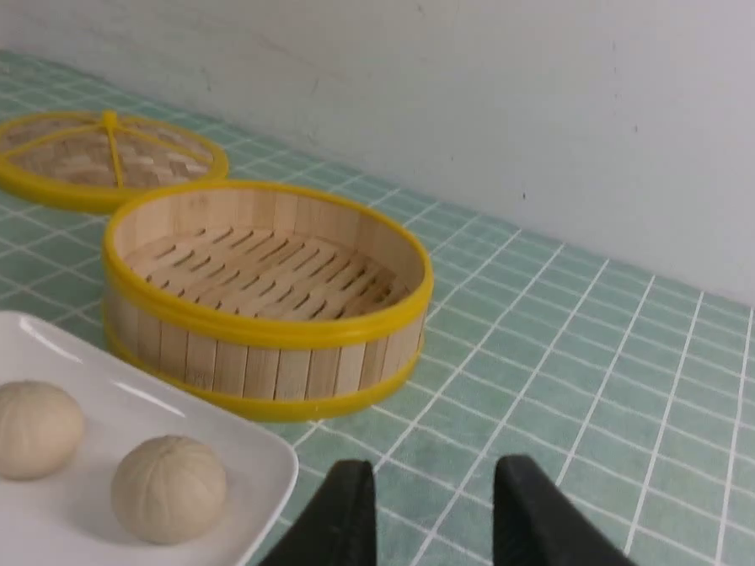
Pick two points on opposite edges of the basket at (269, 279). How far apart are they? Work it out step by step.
Physical size ≈ 20.3 cm
Opposite edges: (105, 273), (422, 328)
Size in the image = √((422 - 105)² + (328 - 273)²) = 322 px
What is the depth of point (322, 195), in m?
0.629
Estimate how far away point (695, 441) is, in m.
0.535
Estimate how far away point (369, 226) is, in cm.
62.0
